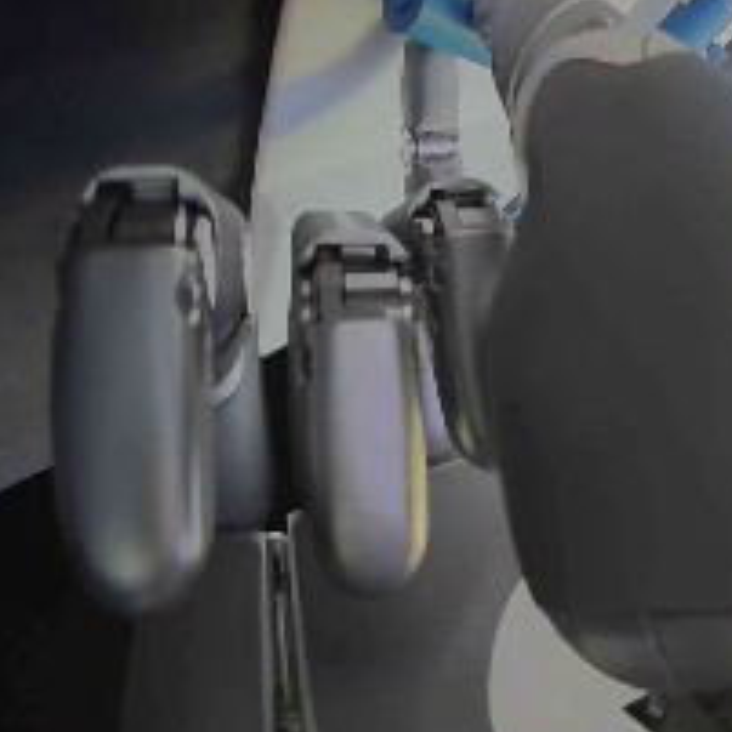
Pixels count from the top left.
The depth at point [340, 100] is 135 millimetres.
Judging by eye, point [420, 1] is 94 millimetres from the camera.
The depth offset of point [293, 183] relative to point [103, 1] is 88 millimetres.
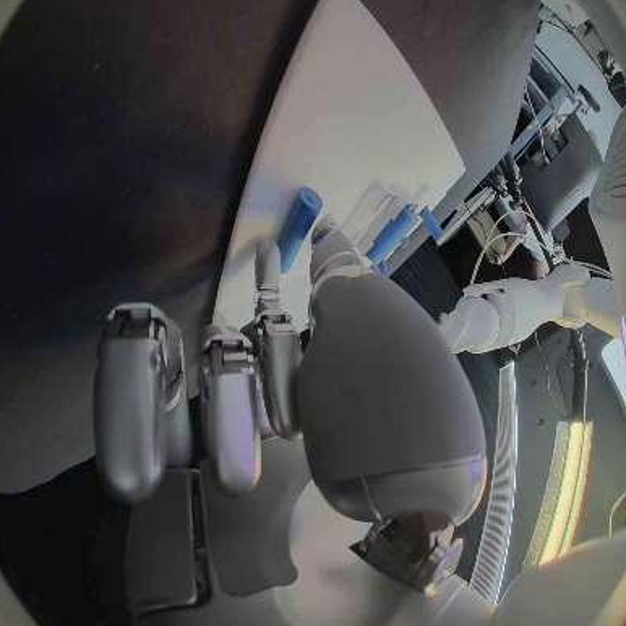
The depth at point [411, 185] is 200 millimetres.
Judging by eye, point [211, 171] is 76 millimetres from the camera.
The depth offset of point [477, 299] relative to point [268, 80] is 288 millimetres.
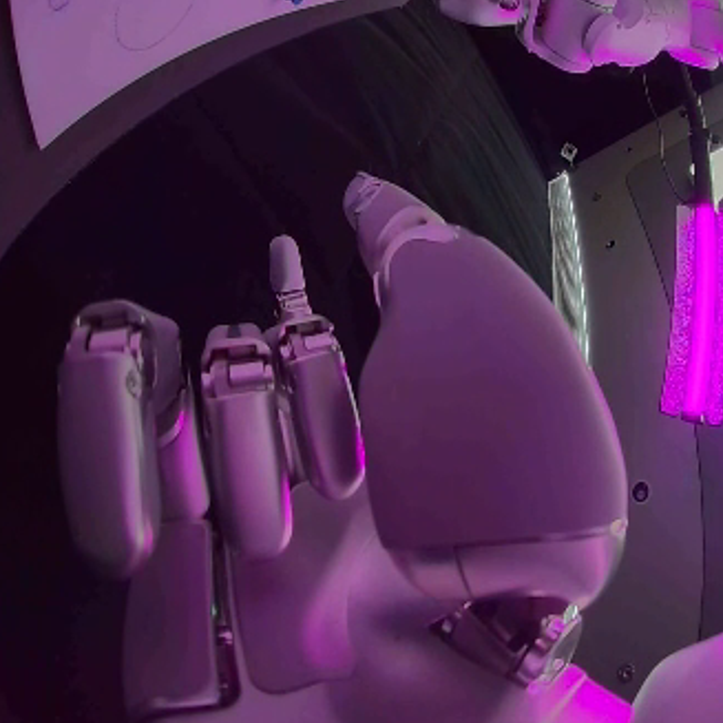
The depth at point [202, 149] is 235 millimetres.
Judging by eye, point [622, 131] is 1872 millimetres from the camera.
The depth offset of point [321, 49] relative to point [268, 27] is 104 millimetres.
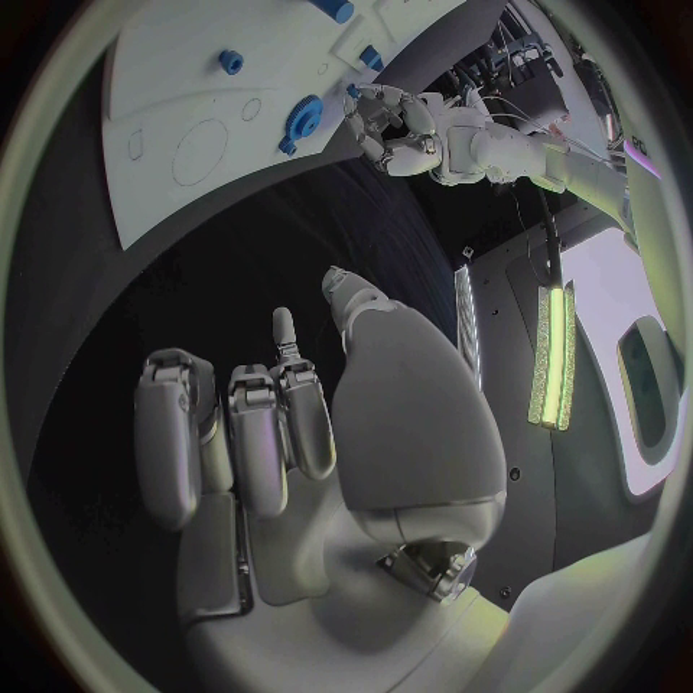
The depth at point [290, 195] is 362 millimetres.
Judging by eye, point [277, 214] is 333 millimetres from the camera.
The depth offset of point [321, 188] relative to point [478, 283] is -1965 millimetres.
